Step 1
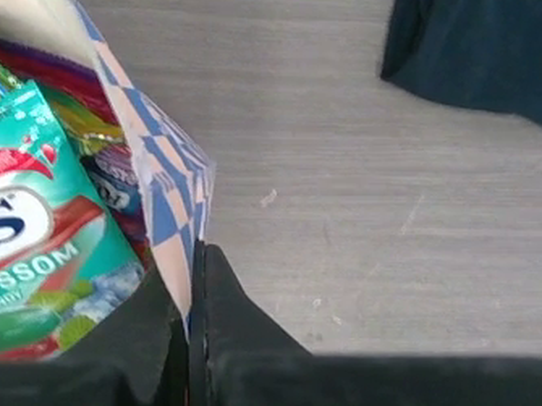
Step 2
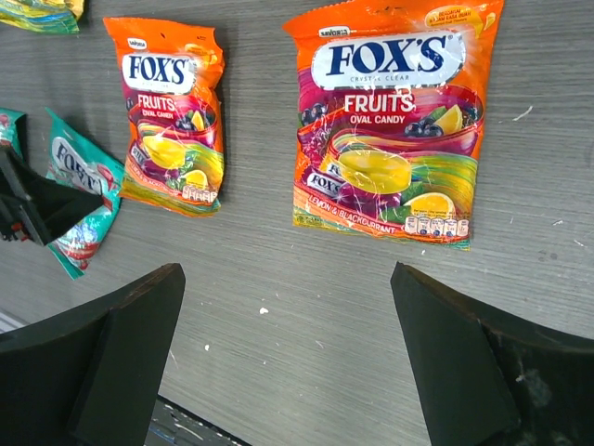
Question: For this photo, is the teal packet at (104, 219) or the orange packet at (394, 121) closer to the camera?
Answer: orange packet

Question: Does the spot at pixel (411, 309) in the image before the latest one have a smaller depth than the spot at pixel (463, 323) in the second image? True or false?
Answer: false

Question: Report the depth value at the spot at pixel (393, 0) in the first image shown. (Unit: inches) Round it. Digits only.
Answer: 16

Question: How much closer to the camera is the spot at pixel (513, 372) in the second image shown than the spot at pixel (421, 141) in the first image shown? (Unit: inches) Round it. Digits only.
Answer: 13

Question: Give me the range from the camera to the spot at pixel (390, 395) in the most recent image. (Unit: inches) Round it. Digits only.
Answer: 13

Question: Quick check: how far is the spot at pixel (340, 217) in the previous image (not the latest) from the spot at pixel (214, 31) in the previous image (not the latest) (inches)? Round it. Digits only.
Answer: 5

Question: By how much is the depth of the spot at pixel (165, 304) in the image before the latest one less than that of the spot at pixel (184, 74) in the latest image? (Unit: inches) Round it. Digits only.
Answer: 8

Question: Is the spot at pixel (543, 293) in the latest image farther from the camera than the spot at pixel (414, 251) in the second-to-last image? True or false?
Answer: false

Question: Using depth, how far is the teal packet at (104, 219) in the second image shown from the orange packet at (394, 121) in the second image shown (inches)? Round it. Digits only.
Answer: 14

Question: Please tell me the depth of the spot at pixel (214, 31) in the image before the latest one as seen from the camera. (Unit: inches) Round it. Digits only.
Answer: 15

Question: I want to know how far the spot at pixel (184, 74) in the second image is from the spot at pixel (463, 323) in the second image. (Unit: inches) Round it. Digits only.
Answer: 11

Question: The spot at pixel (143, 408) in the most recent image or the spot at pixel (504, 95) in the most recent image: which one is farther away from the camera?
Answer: spot at pixel (504, 95) in the most recent image

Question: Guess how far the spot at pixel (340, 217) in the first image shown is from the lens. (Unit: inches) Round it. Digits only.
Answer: 16

